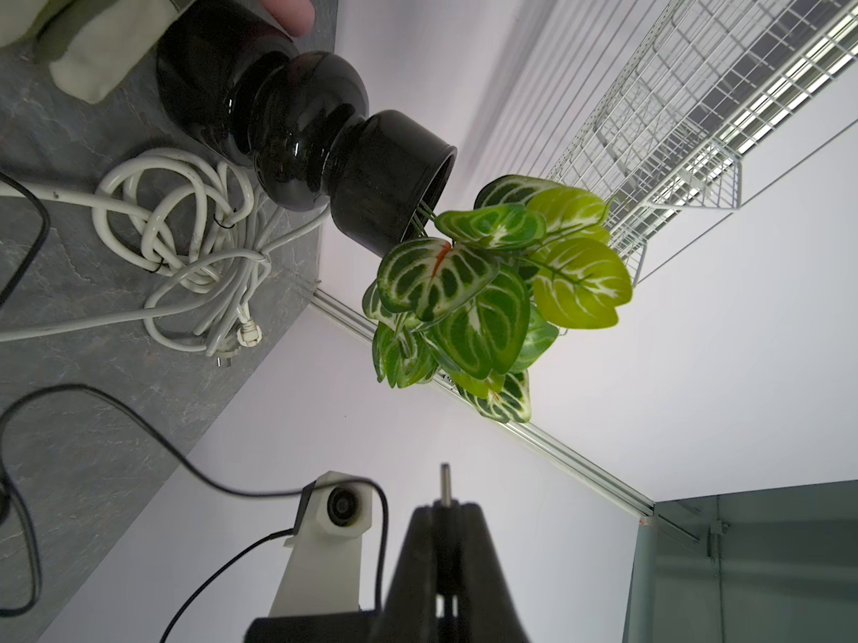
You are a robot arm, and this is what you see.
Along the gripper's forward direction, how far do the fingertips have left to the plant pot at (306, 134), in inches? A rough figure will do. I'd say 7 inches.
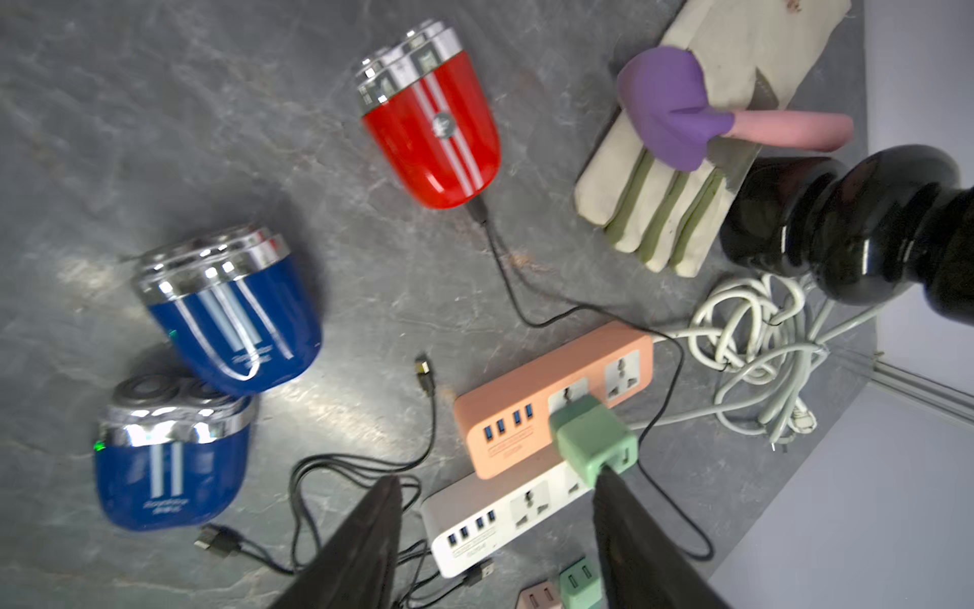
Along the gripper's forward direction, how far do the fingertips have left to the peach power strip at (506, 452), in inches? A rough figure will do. I'd say 4 inches.
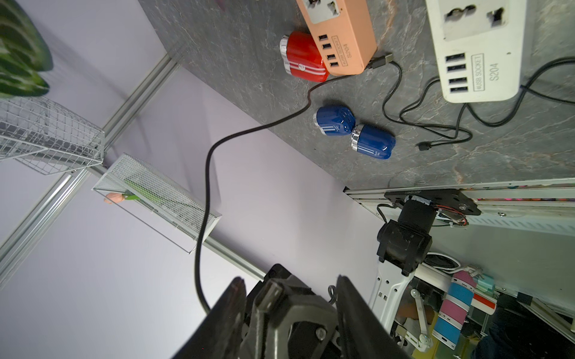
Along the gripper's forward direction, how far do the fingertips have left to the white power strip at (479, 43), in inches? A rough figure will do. I'd say 4 inches.
